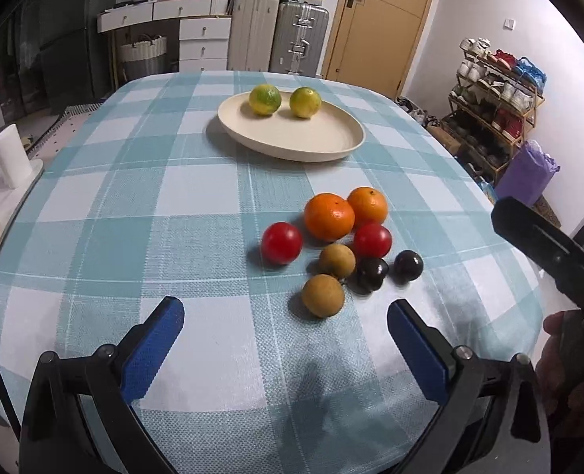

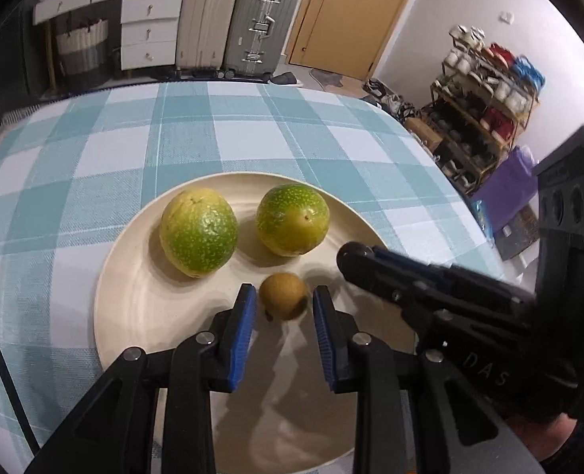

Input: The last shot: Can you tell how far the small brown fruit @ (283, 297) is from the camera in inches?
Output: 5.1in
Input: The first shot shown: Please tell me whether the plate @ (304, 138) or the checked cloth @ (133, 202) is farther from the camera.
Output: the plate
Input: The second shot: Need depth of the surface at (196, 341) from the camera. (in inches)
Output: 2.9in
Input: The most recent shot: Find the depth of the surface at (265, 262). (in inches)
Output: 7.5in
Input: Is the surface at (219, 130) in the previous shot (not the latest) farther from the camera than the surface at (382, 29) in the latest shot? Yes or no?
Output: no
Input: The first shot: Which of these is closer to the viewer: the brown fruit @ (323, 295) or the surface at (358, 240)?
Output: the brown fruit @ (323, 295)
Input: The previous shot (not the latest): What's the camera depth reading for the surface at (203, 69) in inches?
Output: 59.5in
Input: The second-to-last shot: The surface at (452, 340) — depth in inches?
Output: 7.2in
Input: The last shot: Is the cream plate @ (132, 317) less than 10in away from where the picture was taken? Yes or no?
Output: yes
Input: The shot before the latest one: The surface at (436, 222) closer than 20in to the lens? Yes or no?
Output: yes
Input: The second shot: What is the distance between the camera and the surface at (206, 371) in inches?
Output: 2.6in
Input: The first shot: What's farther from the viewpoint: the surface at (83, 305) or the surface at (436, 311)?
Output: the surface at (436, 311)
